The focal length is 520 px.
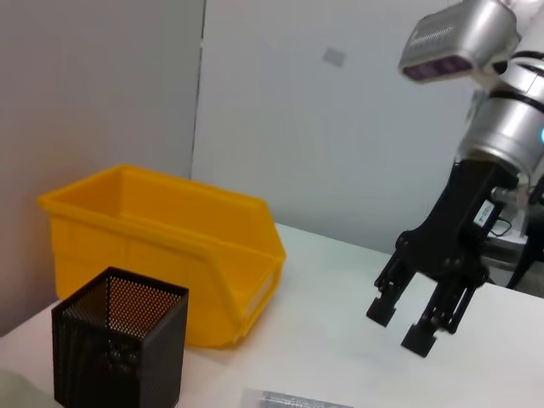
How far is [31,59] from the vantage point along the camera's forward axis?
480mm

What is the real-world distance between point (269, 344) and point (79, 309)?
214 mm

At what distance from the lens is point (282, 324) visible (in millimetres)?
566

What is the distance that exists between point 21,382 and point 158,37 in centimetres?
46.3

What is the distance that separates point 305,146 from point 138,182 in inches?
11.85

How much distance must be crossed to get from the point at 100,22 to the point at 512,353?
22.65 inches

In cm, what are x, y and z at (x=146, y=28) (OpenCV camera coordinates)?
(-14.7, -21.9, 64.3)

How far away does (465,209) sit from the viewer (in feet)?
1.244

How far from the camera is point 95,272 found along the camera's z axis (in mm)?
510

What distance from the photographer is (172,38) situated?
2.331 ft

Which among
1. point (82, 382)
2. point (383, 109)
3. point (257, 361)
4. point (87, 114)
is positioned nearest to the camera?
point (82, 382)

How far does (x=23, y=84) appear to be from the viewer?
1.569ft

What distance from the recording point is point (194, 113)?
0.830 m

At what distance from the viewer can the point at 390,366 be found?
52.4cm

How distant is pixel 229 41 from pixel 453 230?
51.9cm

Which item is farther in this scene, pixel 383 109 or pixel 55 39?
pixel 383 109

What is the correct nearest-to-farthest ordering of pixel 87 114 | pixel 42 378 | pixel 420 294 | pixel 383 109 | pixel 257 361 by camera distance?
pixel 42 378, pixel 257 361, pixel 87 114, pixel 420 294, pixel 383 109

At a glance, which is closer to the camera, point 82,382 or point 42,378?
point 82,382

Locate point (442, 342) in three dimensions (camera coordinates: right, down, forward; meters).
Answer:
(0.195, 0.152, 0.577)

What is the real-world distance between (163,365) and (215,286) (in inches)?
3.89

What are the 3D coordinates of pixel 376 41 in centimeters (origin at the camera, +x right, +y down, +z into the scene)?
(15.6, -23.2, 73.3)

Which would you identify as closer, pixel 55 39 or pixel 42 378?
pixel 42 378

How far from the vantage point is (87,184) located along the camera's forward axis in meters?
0.547
